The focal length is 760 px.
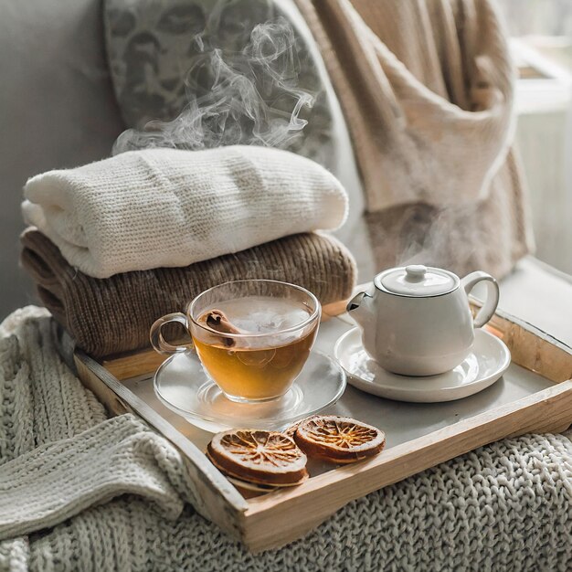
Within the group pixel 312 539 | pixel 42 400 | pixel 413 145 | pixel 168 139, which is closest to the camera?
pixel 312 539

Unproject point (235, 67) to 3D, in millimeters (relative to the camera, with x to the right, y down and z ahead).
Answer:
(-77, -331, 1149)

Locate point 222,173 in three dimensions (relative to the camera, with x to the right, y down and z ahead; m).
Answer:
(-0.07, -0.13, 0.87)

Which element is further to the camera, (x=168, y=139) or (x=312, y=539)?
(x=168, y=139)

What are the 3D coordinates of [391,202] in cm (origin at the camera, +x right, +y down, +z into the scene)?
(18, -14, 130)

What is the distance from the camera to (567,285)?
4.19 ft

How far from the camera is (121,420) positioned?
67cm

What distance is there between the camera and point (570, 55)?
77.0 inches

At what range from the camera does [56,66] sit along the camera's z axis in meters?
1.12

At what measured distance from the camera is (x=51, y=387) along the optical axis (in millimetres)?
792

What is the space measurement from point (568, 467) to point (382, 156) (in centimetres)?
73

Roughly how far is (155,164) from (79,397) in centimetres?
27

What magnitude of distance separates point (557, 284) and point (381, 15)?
58 centimetres

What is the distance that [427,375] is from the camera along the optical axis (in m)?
0.77

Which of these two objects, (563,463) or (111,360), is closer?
(563,463)

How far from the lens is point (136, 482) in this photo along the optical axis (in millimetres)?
599

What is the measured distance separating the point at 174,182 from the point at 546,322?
0.63 metres

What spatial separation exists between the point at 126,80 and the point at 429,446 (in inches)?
29.6

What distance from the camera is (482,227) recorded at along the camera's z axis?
4.52 ft

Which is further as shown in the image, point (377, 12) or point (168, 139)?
point (377, 12)

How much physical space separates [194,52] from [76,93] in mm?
188

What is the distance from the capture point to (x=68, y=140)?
1.14 meters

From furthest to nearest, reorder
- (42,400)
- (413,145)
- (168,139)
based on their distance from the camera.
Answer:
1. (413,145)
2. (168,139)
3. (42,400)
